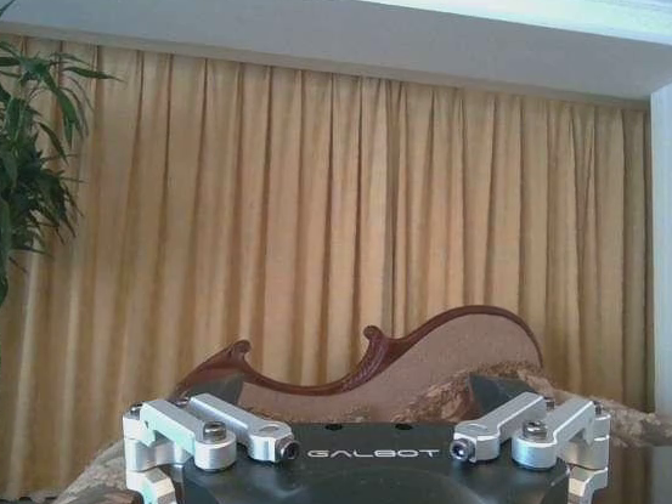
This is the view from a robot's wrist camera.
Operator: From the camera, how far is the point at (377,272) (m)?
Robot: ~2.60 m.
Operator: what's the real distance the point at (440,191) to the point at (377,272)
(in m)
Robot: ~0.64 m.
Operator: How far away does the point at (130,391) sit from the point where this was shot (m)?
Robot: ~2.40 m.
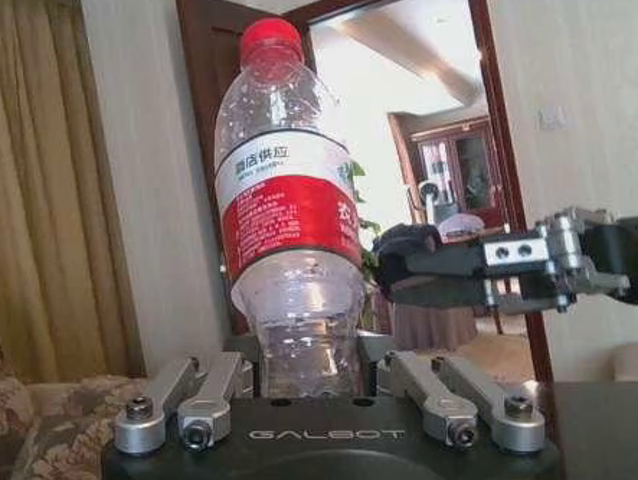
Operator: From the camera, how far is the point at (329,261) (m)?
Robot: ~0.19 m.
Operator: what's the real distance the point at (382,188) to the point at (85,64)
(in m)
Robot: ~1.64 m.
Operator: How far away does the point at (229,317) sit from the point where this was shot (m)?
Robot: ~2.15 m.
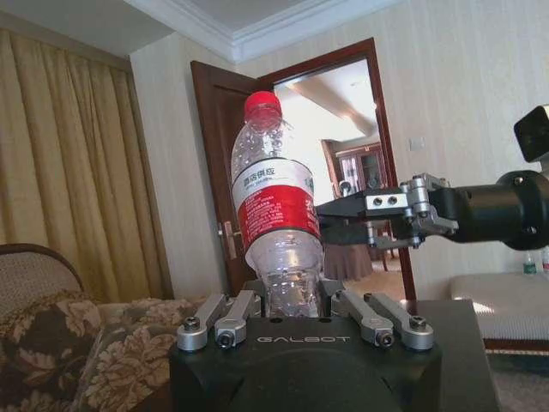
Operator: From the camera, how far is the point at (141,75) (m)?
Robot: ~2.30 m.
Operator: what's the real distance the point at (473,15) to the point at (194,64)
(in m)
Robot: ~1.75 m.
Operator: How far away does the point at (174,282) sit from the point where this was shot (m)?
Robot: ~2.34 m.
